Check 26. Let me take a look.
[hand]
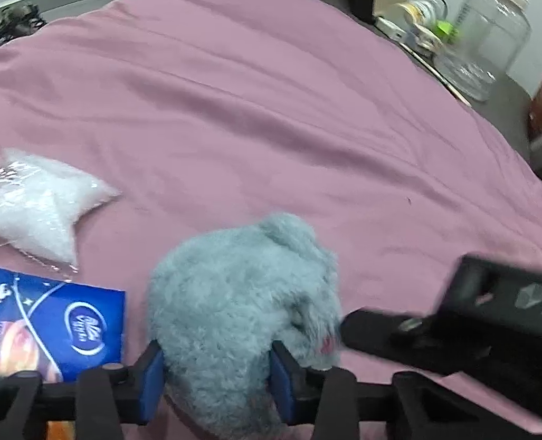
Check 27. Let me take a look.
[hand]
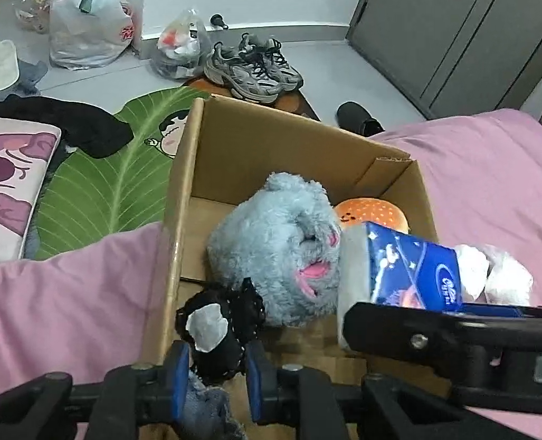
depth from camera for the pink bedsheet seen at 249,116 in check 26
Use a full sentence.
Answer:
By my estimate, the pink bedsheet seen at 249,116 in check 26 is 277 mm from the camera.
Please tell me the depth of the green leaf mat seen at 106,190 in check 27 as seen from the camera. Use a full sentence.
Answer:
The image puts the green leaf mat seen at 106,190 in check 27 at a depth of 804 mm.
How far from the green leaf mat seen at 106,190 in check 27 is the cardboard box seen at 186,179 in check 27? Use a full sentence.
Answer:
The distance separating the cardboard box seen at 186,179 in check 27 and the green leaf mat seen at 106,190 in check 27 is roughly 701 mm.
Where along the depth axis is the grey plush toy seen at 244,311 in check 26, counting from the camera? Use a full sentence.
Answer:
Measured from the camera, the grey plush toy seen at 244,311 in check 26 is 131 mm away.
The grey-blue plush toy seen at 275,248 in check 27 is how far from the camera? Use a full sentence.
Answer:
Measured from the camera, the grey-blue plush toy seen at 275,248 in check 27 is 211 mm away.
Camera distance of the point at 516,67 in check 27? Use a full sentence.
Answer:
The distance between the lens and the point at 516,67 in check 27 is 994 mm.
